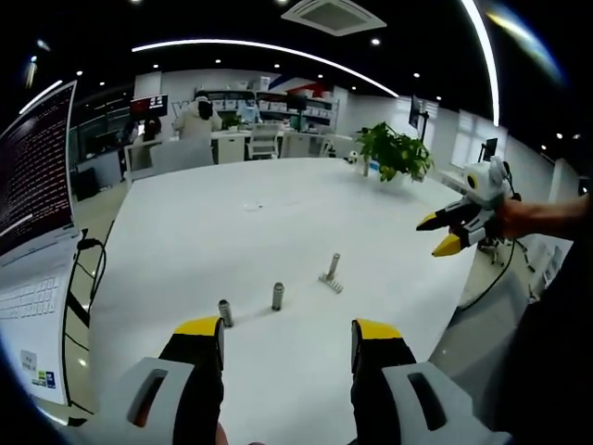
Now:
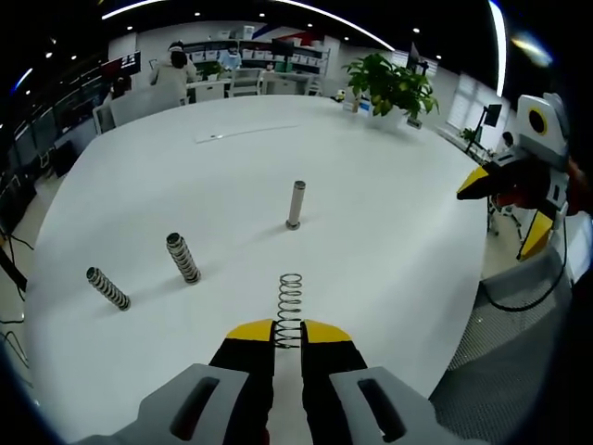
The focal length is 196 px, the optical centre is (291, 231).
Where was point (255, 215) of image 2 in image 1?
[307, 272]
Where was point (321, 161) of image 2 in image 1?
[342, 232]
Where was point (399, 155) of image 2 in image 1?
[401, 217]
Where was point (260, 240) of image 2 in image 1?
[313, 287]
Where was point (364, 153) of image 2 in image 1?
[373, 220]
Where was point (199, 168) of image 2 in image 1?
[259, 235]
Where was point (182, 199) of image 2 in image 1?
[255, 259]
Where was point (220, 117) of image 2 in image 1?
[258, 184]
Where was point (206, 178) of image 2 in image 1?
[267, 244]
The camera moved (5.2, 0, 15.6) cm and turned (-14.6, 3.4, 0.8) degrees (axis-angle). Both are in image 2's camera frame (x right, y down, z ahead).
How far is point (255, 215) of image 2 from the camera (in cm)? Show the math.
In image 1: (307, 272)
Lens distortion: small
Corrected for the turn = (307, 272) rotated by (14.6, -3.4, -0.8) degrees = (295, 221)
Parallax in x = 295 - 255 = 40 px
Pixels from centre = 295 - 291 = 4 px
Depth = (focal length * move right - pixels from centre * move ahead) / parallax = (196 * 5.2 - 4 * 15.6) / 40 = (1019.2 - 62.4) / 40 = 956.8 / 40 = 23.9 cm
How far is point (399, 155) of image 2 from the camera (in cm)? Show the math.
In image 1: (401, 217)
Lens distortion: too large to triangulate
Depth ≈ 47.8 cm
